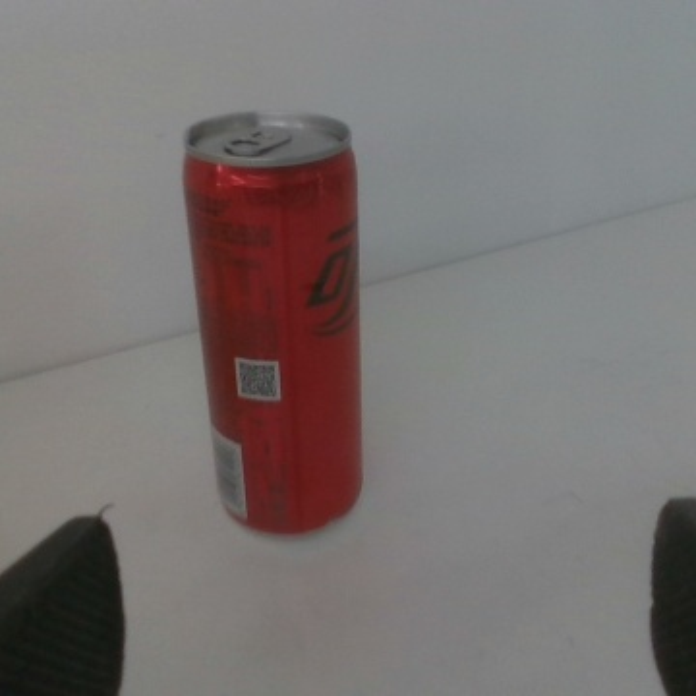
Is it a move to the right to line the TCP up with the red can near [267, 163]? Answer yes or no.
no
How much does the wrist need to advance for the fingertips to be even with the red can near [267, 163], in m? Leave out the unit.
0.153
